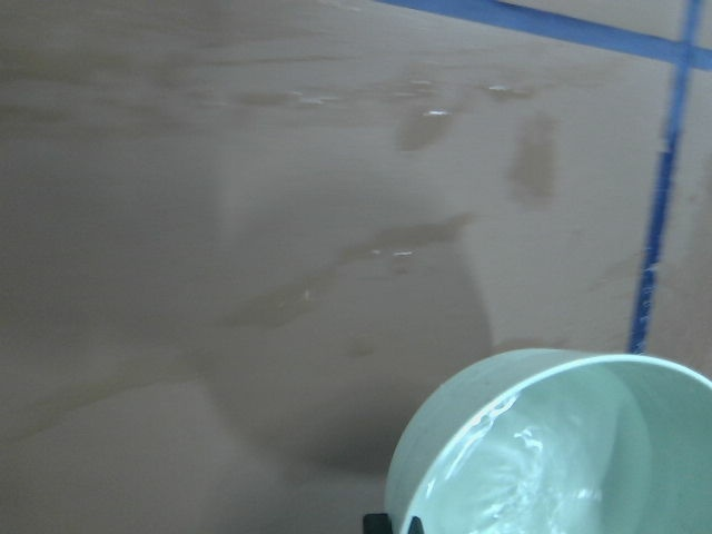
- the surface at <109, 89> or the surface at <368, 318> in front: The surface at <109, 89>.
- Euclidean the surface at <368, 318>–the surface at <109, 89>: 0.126 m.
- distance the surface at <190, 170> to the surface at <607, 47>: 0.186 m.
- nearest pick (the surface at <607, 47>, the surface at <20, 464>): The surface at <20, 464>.
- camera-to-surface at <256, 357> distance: 0.203 m.
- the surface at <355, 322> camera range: 0.212 m.
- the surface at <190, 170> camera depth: 0.186 m.
